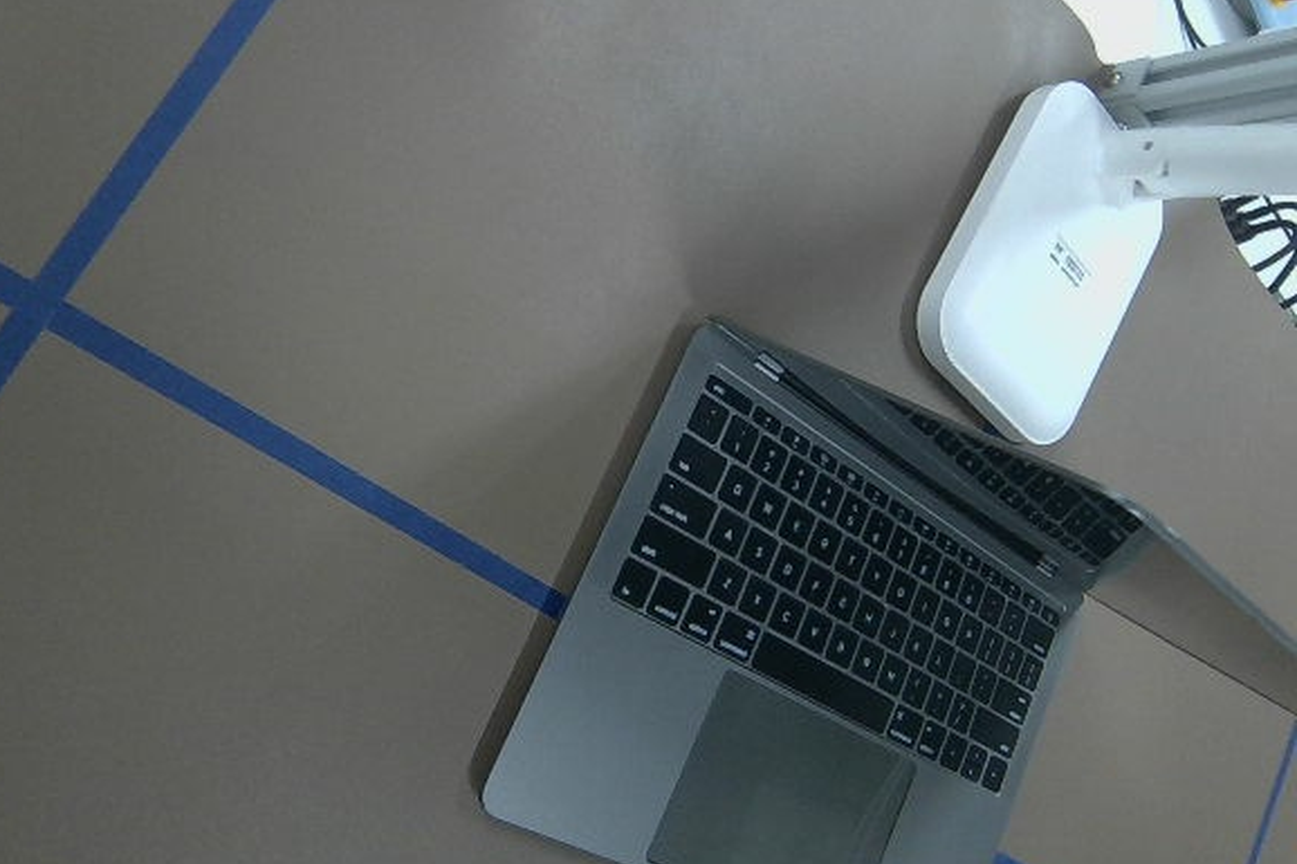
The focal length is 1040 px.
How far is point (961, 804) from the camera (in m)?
0.527
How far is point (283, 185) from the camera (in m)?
0.347
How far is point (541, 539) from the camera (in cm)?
40.4
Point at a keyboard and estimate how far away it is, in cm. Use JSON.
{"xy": [770, 550], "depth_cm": 45.6}
